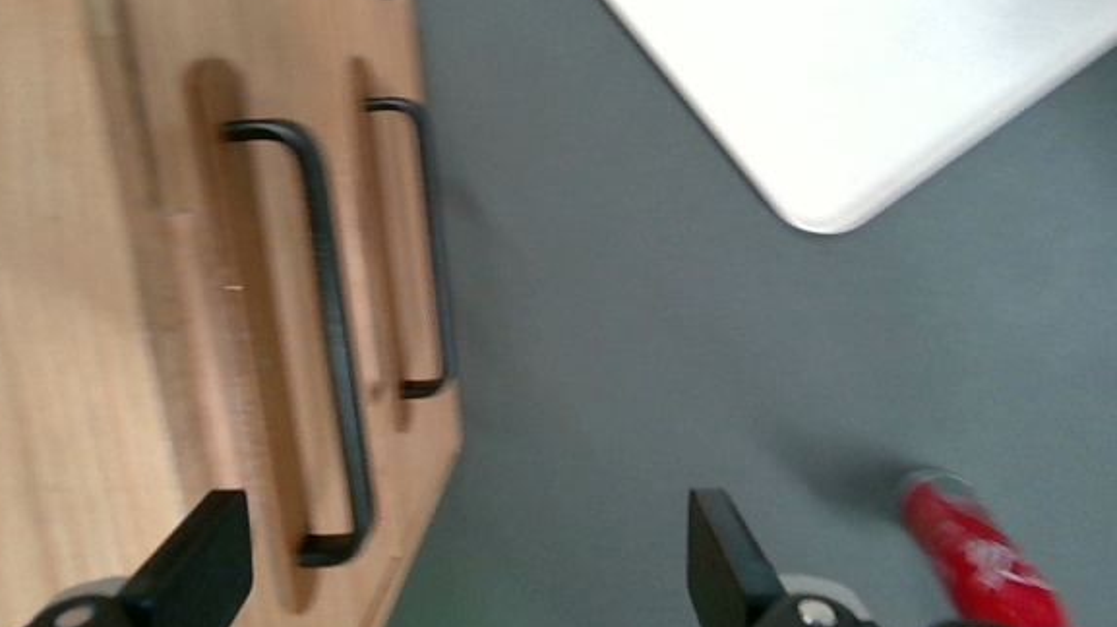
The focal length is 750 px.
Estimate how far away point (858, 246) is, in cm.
50.4
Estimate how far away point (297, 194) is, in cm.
31.1
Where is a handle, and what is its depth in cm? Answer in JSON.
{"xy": [324, 548], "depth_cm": 28.7}
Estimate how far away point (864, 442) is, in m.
0.53
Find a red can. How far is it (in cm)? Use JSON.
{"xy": [990, 577], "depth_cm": 42.8}
